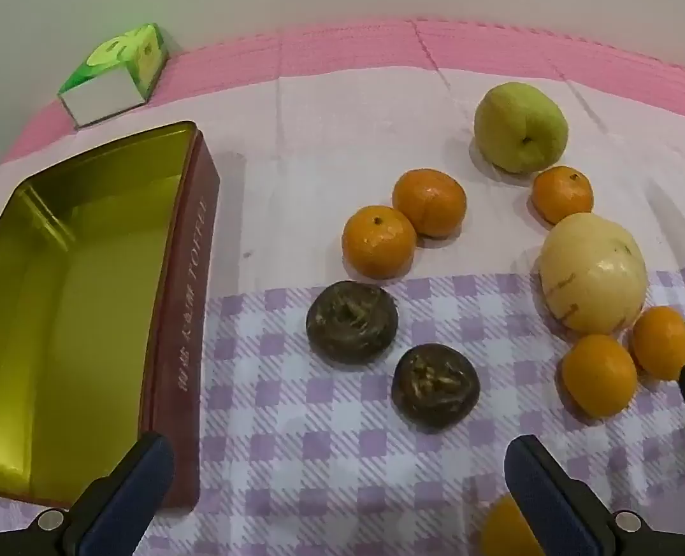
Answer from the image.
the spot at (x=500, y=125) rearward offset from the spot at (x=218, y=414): 44 mm
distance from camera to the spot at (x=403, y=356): 172 mm
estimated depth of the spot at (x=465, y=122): 291 mm
